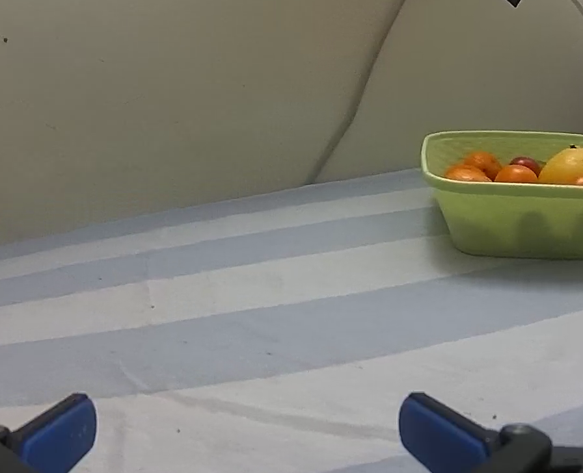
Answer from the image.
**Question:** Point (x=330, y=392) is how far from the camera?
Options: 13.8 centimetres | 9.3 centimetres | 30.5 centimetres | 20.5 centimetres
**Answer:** 20.5 centimetres

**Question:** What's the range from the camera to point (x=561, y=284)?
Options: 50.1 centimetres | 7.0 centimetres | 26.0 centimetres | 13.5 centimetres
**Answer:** 26.0 centimetres

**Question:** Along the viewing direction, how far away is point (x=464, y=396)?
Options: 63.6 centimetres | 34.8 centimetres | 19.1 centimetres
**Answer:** 19.1 centimetres

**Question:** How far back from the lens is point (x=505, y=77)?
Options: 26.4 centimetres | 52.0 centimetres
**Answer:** 52.0 centimetres

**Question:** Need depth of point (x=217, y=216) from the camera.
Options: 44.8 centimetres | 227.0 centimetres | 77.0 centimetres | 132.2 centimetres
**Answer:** 44.8 centimetres

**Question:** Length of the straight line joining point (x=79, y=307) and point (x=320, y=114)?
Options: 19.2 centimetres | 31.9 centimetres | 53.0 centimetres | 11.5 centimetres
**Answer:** 31.9 centimetres

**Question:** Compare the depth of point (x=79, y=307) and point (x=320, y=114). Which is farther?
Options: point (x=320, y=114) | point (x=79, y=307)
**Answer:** point (x=320, y=114)

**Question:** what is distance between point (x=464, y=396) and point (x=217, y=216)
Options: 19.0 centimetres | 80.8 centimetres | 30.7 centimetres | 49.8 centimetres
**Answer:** 30.7 centimetres

